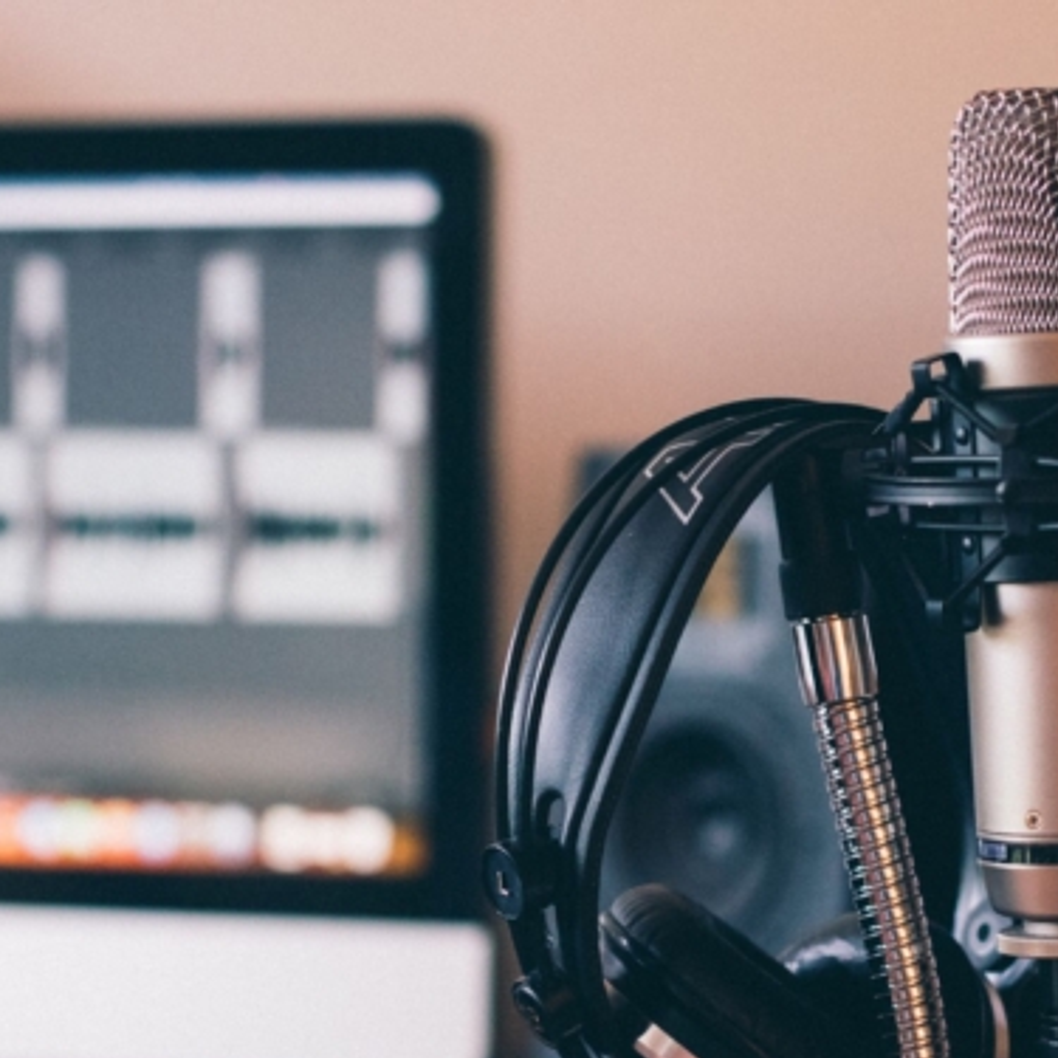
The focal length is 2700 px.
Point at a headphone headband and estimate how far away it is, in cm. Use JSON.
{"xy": [616, 689], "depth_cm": 58.9}
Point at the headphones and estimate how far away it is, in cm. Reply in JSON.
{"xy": [568, 785], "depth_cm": 59.2}
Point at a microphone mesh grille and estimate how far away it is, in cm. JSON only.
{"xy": [1050, 215], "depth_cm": 60.2}
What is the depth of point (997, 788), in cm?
60.1
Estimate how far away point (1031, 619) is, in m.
0.594
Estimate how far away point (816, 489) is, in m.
0.617
